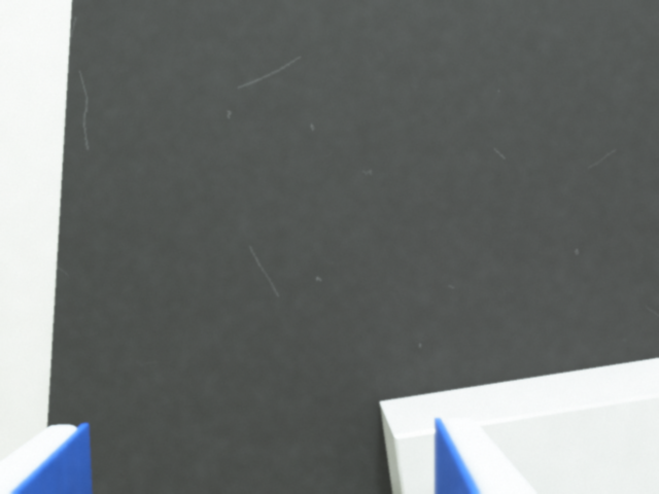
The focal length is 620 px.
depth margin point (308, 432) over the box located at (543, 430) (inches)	1.3
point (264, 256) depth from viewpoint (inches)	8.5
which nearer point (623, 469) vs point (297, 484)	point (623, 469)
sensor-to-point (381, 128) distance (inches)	8.5
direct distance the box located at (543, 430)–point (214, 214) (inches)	5.0
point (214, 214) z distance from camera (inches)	8.4
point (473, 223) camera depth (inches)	8.6
